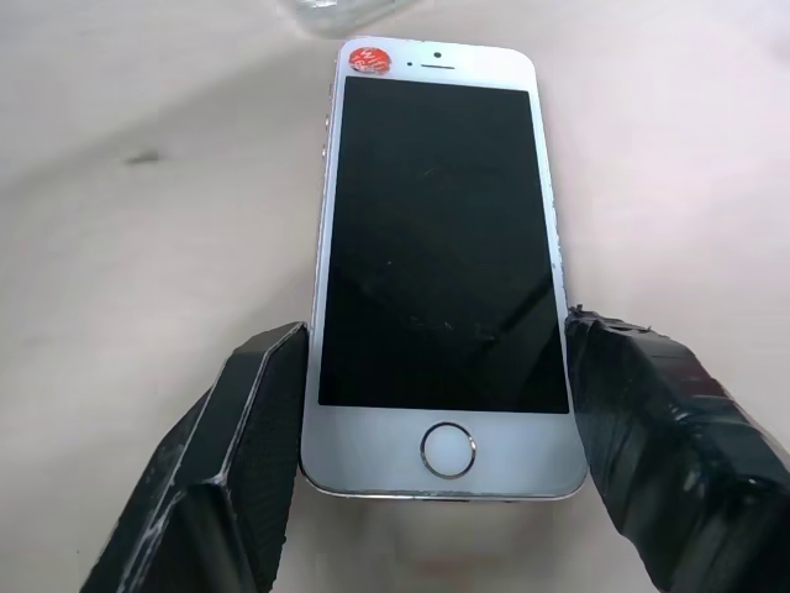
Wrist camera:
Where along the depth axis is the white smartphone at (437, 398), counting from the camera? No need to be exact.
I'd say 9 cm.
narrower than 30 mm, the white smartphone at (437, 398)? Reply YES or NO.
NO.
